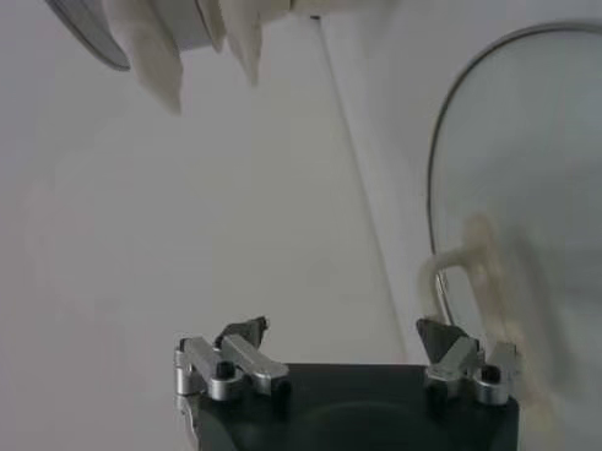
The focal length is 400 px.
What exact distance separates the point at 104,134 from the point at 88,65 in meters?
0.096

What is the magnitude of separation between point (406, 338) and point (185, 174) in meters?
0.386

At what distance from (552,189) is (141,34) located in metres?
0.242

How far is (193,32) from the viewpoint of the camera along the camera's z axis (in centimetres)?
24.1

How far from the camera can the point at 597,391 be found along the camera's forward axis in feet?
0.665

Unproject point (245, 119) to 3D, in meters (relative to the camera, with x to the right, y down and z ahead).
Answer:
(-0.077, -0.151, 0.583)

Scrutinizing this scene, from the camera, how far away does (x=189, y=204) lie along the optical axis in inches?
22.65

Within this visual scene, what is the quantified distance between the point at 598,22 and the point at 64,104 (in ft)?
1.998

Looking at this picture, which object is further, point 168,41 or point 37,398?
point 37,398

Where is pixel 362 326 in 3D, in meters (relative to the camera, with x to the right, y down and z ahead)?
(0.090, 0.147, 0.582)

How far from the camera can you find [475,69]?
237mm

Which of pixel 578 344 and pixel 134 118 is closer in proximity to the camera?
pixel 578 344

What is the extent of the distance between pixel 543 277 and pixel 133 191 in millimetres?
513

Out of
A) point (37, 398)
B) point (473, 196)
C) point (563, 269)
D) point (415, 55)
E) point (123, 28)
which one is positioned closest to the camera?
point (563, 269)

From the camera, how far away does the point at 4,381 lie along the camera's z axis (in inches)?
21.67

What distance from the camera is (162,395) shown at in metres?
0.563

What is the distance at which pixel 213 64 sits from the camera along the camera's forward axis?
1.903 feet

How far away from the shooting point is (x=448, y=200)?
31.6 cm

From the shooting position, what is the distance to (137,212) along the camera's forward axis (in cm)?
57.0

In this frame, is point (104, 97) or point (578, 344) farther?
point (104, 97)

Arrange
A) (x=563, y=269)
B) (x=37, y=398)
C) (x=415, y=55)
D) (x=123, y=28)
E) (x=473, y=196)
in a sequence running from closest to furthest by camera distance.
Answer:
(x=563, y=269), (x=123, y=28), (x=473, y=196), (x=415, y=55), (x=37, y=398)

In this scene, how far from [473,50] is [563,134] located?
8.3cm

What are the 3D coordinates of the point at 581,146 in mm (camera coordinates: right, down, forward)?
(129, -36, 174)
